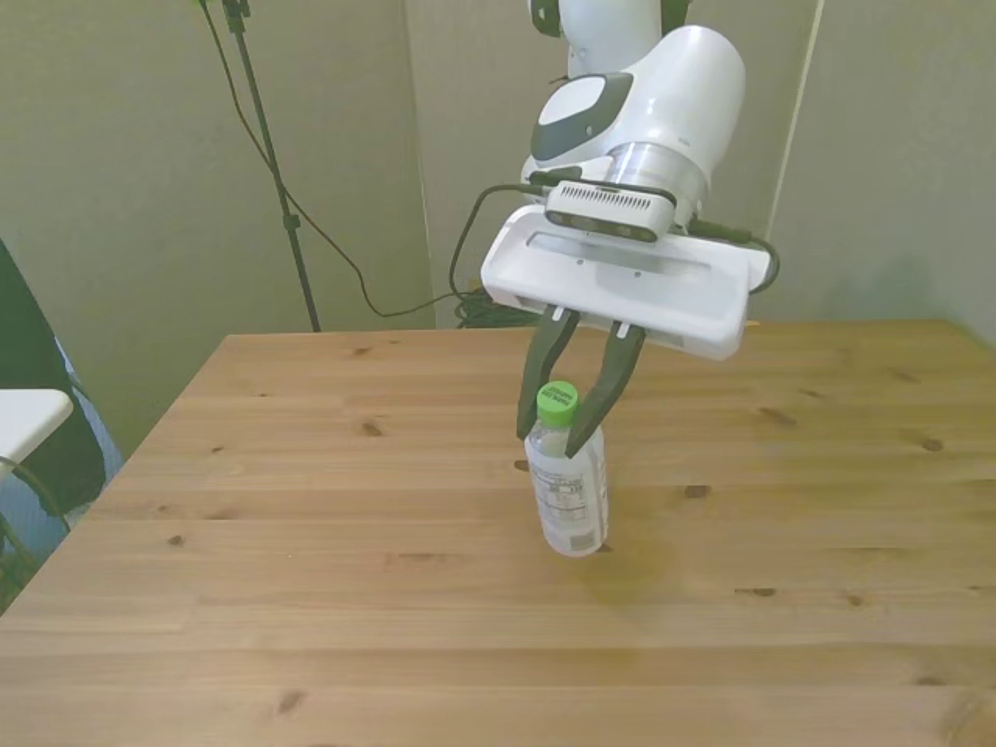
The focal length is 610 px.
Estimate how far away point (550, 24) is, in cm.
80.7
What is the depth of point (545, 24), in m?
0.810
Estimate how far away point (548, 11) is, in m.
0.789
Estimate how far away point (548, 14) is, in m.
0.793
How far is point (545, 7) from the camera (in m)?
0.785
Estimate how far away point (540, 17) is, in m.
0.803
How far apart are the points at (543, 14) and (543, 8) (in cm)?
0.9
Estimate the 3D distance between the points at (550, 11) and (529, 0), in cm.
3.4
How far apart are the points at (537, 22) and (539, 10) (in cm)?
1.7
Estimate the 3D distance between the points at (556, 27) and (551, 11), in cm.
2.7
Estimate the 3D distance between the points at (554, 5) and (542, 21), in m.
0.035
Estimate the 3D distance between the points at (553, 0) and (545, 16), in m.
0.030
